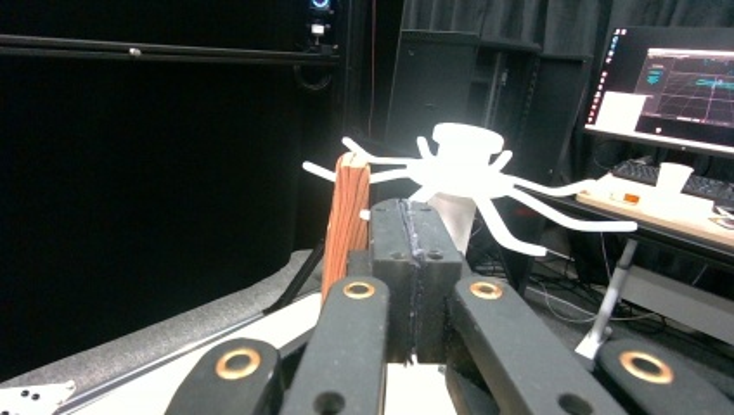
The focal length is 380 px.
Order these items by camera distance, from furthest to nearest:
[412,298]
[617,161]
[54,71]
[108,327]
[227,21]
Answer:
[617,161] > [108,327] > [227,21] > [54,71] > [412,298]

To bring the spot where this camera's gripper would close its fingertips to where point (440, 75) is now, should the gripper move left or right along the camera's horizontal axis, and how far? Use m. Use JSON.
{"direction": "right", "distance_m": 0.281}

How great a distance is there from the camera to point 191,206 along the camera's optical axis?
4.279ft

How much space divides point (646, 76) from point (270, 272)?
160.3 centimetres

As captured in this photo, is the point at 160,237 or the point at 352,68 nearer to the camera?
the point at 160,237

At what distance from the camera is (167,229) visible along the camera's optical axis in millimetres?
1273

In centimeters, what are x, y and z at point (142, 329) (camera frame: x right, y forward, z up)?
(-80.3, 134.3, -44.0)

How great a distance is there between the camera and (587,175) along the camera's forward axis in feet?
5.734

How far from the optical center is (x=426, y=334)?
82mm

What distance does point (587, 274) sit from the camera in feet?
6.364

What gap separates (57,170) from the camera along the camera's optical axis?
1.002 metres

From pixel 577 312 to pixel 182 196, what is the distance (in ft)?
5.844

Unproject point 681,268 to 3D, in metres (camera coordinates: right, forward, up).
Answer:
(1.389, 1.648, -0.273)

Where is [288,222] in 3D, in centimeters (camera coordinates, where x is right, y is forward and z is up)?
(-34.2, 164.8, -6.6)

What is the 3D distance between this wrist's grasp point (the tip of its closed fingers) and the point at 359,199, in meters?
0.023

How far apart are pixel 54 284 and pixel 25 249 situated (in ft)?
0.449

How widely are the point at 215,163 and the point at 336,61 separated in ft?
1.885

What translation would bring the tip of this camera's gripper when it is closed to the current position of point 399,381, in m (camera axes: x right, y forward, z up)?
(0.040, 0.454, -0.257)

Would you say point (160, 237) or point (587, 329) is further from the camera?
point (587, 329)

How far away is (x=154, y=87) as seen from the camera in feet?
3.586

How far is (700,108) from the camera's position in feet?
3.848

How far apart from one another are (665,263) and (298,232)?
168.0cm

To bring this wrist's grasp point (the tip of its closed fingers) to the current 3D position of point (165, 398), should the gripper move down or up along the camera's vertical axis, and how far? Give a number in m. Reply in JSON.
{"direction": "down", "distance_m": 0.258}

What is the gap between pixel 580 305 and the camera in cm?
182.6

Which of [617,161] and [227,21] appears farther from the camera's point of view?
[617,161]

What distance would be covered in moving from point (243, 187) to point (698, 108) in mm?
1552

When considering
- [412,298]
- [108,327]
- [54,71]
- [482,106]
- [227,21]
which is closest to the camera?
[412,298]
